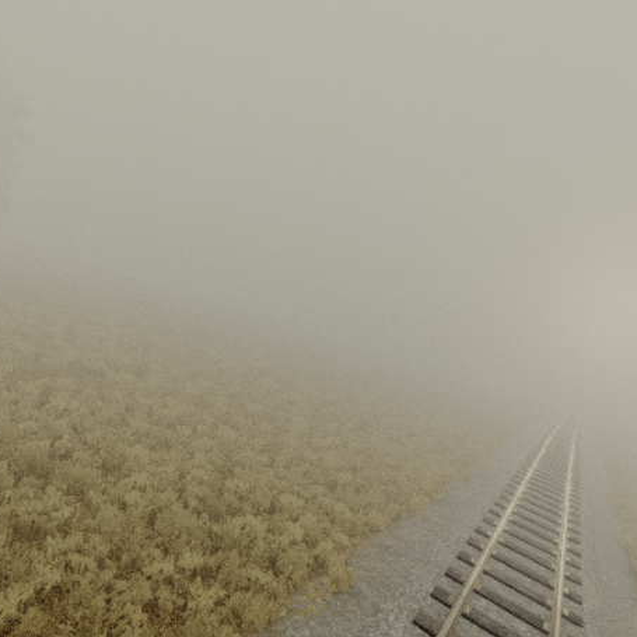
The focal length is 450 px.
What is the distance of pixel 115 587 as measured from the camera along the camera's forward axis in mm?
6182

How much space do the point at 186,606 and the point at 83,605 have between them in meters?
1.57

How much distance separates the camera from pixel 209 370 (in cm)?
2127

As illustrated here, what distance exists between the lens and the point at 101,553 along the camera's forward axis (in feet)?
22.1

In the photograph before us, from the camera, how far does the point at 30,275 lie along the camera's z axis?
33685mm

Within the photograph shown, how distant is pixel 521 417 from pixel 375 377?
1660 centimetres

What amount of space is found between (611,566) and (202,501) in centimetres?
1183

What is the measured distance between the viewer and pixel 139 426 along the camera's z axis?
38.9 feet

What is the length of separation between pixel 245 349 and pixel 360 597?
1000 inches

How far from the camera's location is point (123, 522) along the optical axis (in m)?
7.29

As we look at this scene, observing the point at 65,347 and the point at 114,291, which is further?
the point at 114,291

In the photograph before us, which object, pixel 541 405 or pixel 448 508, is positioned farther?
pixel 541 405

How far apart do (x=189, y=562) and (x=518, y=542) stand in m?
9.15

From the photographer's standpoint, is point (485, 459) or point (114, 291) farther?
point (114, 291)

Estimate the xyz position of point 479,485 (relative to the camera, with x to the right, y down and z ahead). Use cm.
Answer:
(602, 635, 1669)

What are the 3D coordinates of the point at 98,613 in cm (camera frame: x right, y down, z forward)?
(-276, 372, 514)

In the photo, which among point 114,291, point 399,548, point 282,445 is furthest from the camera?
point 114,291

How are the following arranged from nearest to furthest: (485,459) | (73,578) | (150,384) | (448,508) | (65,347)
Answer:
(73,578)
(448,508)
(150,384)
(65,347)
(485,459)

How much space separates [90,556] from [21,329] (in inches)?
548

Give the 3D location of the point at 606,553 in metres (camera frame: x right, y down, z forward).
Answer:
(8.82, 7.29, 13.66)
